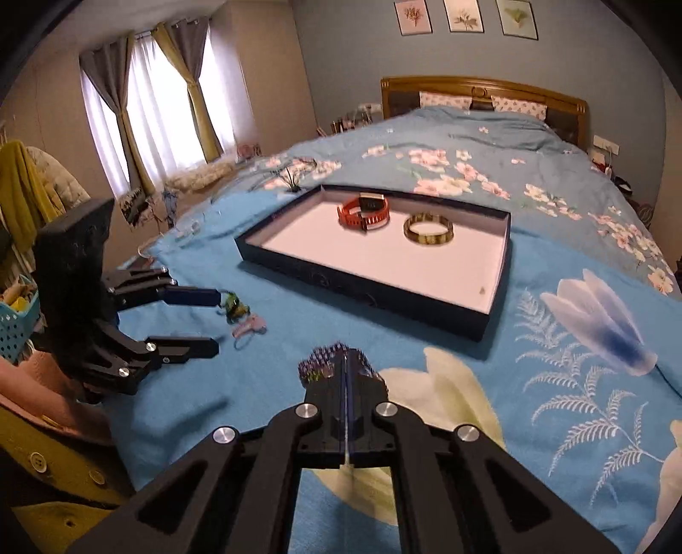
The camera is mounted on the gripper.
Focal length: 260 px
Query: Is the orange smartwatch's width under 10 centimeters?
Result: yep
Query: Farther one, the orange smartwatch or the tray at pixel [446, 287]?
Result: the orange smartwatch
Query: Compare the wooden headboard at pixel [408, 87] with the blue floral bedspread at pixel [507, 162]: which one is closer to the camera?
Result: the blue floral bedspread
